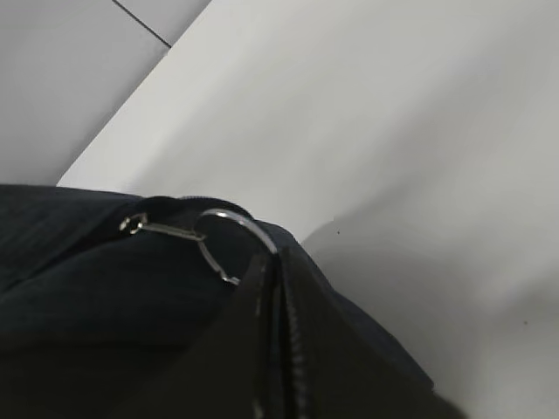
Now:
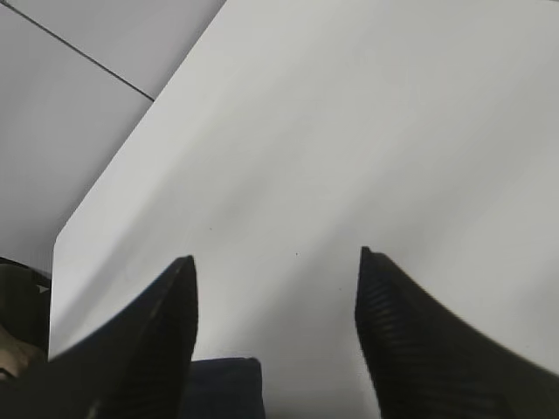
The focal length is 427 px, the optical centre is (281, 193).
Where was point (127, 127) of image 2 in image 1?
[138, 75]
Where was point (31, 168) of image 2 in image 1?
[33, 109]
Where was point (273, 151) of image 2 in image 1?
[313, 110]
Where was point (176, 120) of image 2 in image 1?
[196, 70]
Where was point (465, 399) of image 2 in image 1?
on the gripper
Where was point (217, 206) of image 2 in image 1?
[241, 168]
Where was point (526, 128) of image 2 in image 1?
out of view
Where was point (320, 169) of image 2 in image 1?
[374, 135]
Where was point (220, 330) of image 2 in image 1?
hidden
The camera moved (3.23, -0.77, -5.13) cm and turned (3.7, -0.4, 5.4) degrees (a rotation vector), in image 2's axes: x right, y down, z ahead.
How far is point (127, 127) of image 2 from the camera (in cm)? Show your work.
In image 1: (138, 75)
Lens distortion: small
Corrected for the turn = (138, 75) rotated by (-3.7, 0.4, -5.4) degrees = (134, 118)
Disparity in y = 118 - 127 = -9 px, too small to triangulate
Estimated depth: about 78.2 cm
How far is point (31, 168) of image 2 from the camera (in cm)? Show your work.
In image 1: (33, 109)
Lens distortion: small
Corrected for the turn = (33, 109) rotated by (-3.7, 0.4, -5.4) degrees = (34, 161)
Disparity in y = 161 - 168 = -7 px, too small to triangulate
Estimated depth: about 75.4 cm
